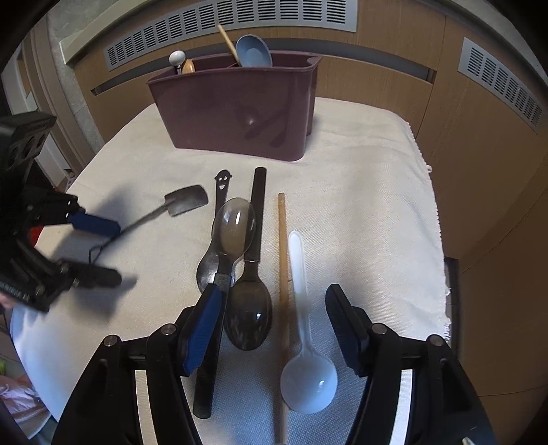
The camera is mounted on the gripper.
Prompt: which one is more distant the spot at 416,274 or the spot at 307,370
Response: the spot at 416,274

Prompt: please estimate depth for the spot at 275,334
Response: around 127 millimetres

Prompt: Verify: the spot at 166,198 has smaller depth from the camera than the spot at 407,321.
Response: no

Prompt: Range to the spot at 382,320?
Response: around 120 millimetres

Prompt: What's the camera depth reading for the spot at 247,355?
Response: around 119 millimetres

Prompt: how far is the spot at 275,334 from the spot at 416,274 in real life
Response: around 115 millimetres

Prompt: what is distance between the spot at 307,370 and the spot at 247,355
Response: around 40 millimetres

Prompt: Next, the distance between the spot at 407,321 and the spot at 382,320.
Response: around 21 millimetres

